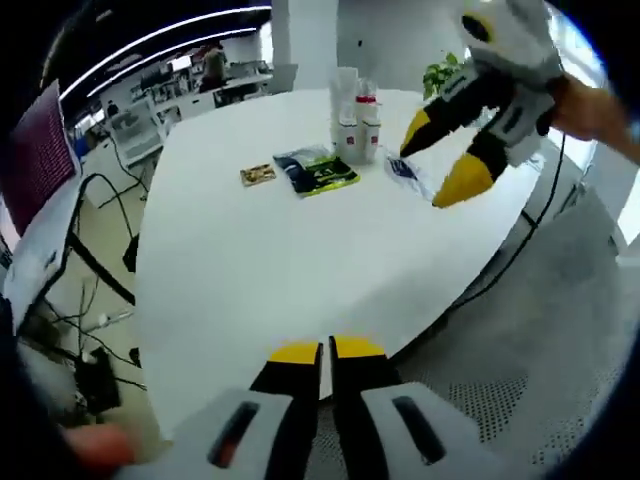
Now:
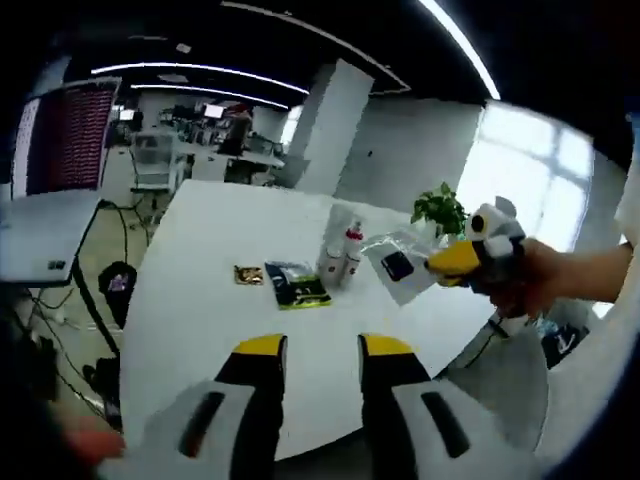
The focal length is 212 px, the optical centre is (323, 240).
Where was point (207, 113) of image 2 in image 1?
[175, 68]
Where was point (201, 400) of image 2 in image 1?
on the gripper
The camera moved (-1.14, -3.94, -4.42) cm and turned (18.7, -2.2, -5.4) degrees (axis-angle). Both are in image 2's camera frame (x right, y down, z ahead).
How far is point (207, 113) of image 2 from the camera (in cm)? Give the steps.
Match in image 1: (175, 68)
Lens distortion: too large to triangulate
Estimated depth ≈ 369.5 cm
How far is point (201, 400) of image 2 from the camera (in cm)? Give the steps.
Match in image 1: it moves with the camera, so can't triangulate
Estimated depth ≈ 5.0 cm
